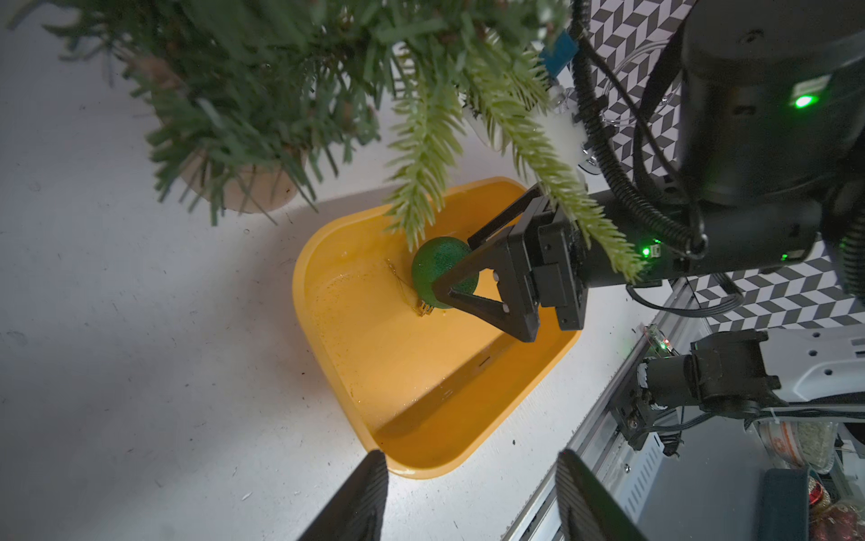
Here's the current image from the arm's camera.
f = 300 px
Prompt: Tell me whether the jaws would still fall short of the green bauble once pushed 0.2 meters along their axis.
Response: Nope

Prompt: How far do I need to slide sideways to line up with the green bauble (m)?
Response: Left 0.009 meters

